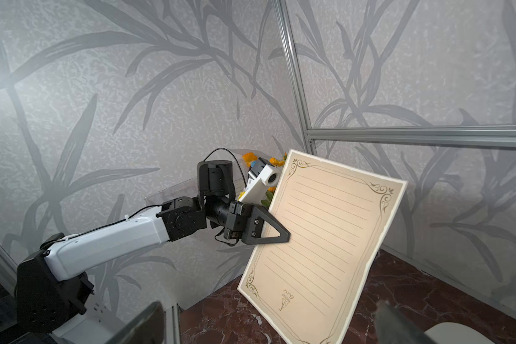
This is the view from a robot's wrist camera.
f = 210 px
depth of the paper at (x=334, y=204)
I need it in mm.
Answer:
308 millimetres.
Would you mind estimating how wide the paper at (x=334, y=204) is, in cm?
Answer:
15.5 centimetres.
